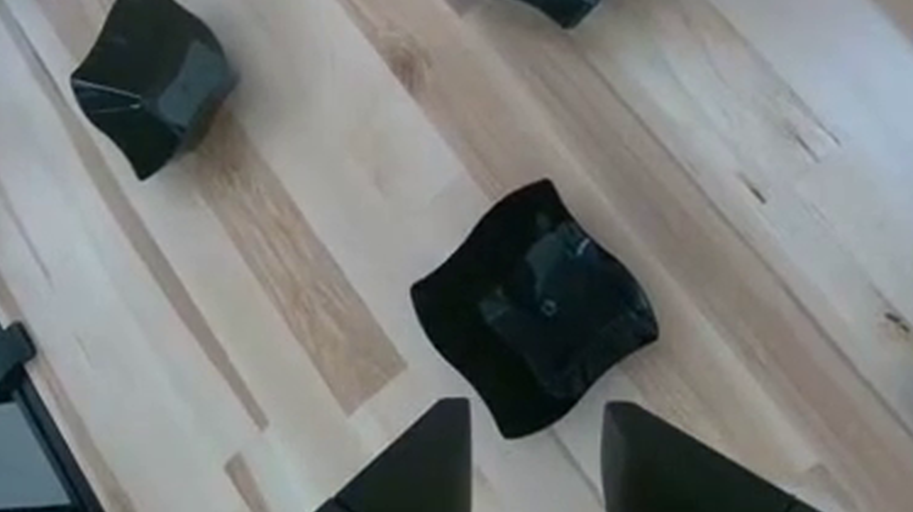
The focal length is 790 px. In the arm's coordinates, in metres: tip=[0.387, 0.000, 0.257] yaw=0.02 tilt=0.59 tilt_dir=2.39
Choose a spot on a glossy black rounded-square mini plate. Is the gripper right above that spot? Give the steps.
Glossy black rounded-square mini plate: pixel (535, 308)
Where the gripper would land: (749, 367)
Error right in the picture ≈ -0.091 m
Error up in the picture ≈ 0.027 m
Picture right, in the arm's axes = (cos(yaw), sin(yaw)) = (cos(0.02), sin(0.02)) = (1.000, 0.020)
Picture up, in the arm's axes = (-sin(yaw), cos(yaw)) = (-0.020, 1.000)
Move = error right × picture right + error up × picture up = -0.091 × (1.000, 0.020) + 0.027 × (-0.020, 1.000) = (-0.092, 0.025) m
Goal = tip + move = (0.387, 0.000) + (-0.092, 0.025) = (0.295, 0.025) m
Distance to move = √((-0.092)² + 0.025²) = 0.095 m
Lined up (within 0.02 m)? 0.095 ≥ 0.02, so no
